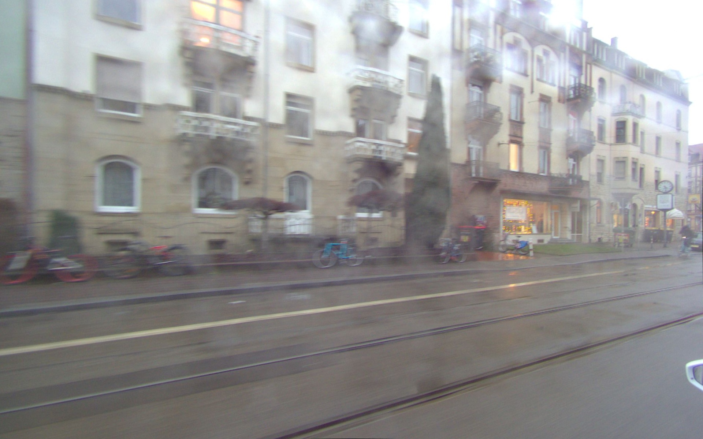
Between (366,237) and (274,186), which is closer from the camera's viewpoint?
(366,237)

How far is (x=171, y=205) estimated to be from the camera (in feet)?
47.3

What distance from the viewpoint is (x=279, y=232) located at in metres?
16.9

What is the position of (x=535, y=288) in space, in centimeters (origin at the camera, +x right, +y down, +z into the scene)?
(427, 151, 850)

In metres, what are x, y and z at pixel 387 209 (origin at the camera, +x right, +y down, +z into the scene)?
(1.47, -0.54, 15.93)

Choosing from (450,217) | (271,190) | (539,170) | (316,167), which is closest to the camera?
(271,190)

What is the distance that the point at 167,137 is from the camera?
1428cm

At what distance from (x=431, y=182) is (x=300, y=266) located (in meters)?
6.61

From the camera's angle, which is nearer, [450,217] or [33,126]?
[33,126]

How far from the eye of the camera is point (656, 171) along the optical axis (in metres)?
38.2

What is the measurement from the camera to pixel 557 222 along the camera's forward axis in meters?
29.8

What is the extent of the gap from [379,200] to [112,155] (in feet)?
34.2

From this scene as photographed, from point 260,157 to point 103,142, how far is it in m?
5.98

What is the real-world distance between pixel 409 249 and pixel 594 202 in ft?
86.8

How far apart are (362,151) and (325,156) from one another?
6.23 ft

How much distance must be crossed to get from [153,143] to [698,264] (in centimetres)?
2215

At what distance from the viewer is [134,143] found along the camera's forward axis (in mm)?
14075

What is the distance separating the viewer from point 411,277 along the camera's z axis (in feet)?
33.5

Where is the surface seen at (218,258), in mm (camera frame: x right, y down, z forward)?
(-4080, 1036, 10787)

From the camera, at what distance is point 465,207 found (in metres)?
23.4

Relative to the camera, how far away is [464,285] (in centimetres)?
885

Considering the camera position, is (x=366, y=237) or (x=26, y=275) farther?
(x=366, y=237)

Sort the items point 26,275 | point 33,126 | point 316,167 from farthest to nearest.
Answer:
point 316,167 > point 33,126 > point 26,275
